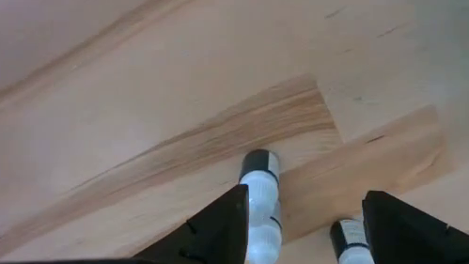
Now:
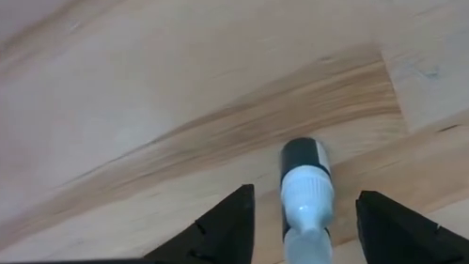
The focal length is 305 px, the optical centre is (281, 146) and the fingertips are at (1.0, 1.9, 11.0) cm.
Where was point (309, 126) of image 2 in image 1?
[265, 139]
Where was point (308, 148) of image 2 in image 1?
[262, 158]
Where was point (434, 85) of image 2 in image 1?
[360, 106]
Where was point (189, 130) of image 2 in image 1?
[169, 144]
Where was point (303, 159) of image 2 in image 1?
[255, 166]
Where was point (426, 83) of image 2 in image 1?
[353, 104]
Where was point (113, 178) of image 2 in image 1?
[106, 187]
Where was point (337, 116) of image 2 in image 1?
[287, 131]
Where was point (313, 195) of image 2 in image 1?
[260, 192]
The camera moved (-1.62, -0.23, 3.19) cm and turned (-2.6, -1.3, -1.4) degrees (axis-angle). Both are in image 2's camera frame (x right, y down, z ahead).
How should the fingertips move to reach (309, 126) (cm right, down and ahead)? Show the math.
Match in image 1: (265, 139)
Lens distortion: small
Corrected for the turn = (265, 139) rotated by (2.6, 1.3, 1.4) degrees = (272, 125)
Shift in x = 272 - 309 = -37 px
Pixels from centre = 272 - 281 = -9 px
Depth = (focal length × move right - pixels from centre × move ahead) / shift = (305 × (-1.62) - (-9) × 3.19) / (-37) = (-494.1 - (-28.71)) / (-37) = -465.39 / (-37) = 12.6 cm
Right of the camera = (x - centre x) × depth / focal length = (309 - 281) × 12.6 / 305 = 1.2 cm
Down from the camera = (y - centre y) × depth / focal length = (126 - 146) × 12.6 / 305 = -0.8 cm
Offset = (right, down, depth) - fingertips = (1.2, -0.8, 12.6) - (1.0, 1.9, 11.0) = (0.2, -2.7, 1.6) cm
Between the fingers? no
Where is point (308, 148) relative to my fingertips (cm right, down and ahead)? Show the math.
Match in image 1: (262, 158)
Lens distortion: small
Corrected for the turn = (262, 158) rotated by (2.6, 1.3, 1.4) degrees = (269, 144)
Shift in x = 269 - 308 = -39 px
Pixels from centre = 269 - 281 = -12 px
Depth = (focal length × move right - pixels from centre × move ahead) / shift = (305 × (-1.62) - (-12) × 3.19) / (-39) = (-494.1 - (-38.28)) / (-39) = -455.82 / (-39) = 11.7 cm
Right of the camera = (x - centre x) × depth / focal length = (308 - 281) × 11.7 / 305 = 1.0 cm
Down from the camera = (y - centre y) × depth / focal length = (148 - 146) × 11.7 / 305 = 0.1 cm
Offset = (right, down, depth) - fingertips = (1.0, 0.1, 11.7) - (1.0, 1.9, 11.0) = (0.0, -1.8, 0.7) cm
Between the fingers? maybe
